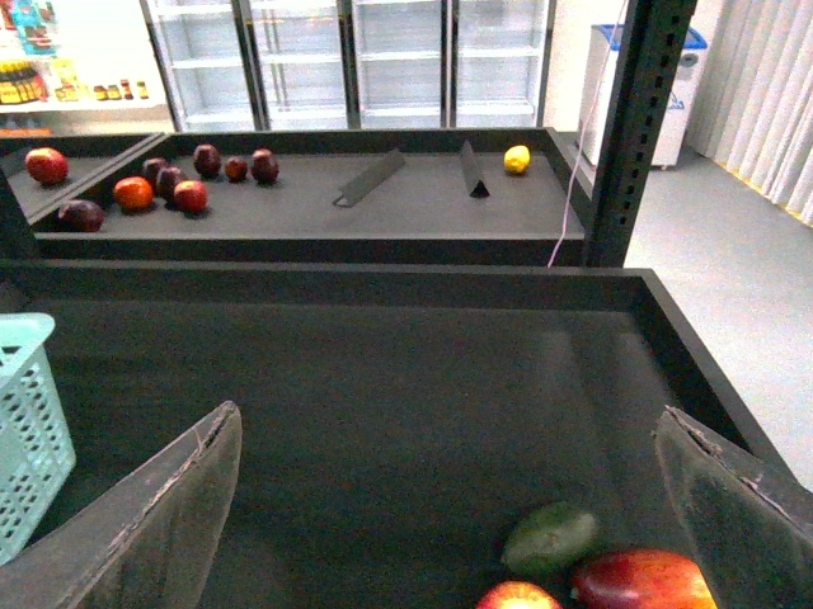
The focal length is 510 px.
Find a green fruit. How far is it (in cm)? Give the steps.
Pixel: (549, 537)
Opposite edges: (506, 568), (590, 511)
Span in pixels = √((590 − 506)² + (568 − 511)²) = 102 px
Actual span ≈ 9.7 cm
Distance = focal length × actual span / span in pixels = 510 × 9.7 / 102 = 48.5 cm
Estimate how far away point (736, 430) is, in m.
0.531
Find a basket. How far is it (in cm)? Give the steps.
Pixel: (26, 433)
Opposite edges: (38, 314), (38, 525)
Span in pixels = 525 − 314 = 211 px
Actual span ≈ 21.4 cm
Distance = focal length × actual span / span in pixels = 510 × 21.4 / 211 = 51.7 cm
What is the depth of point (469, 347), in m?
0.763
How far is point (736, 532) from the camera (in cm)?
7.9
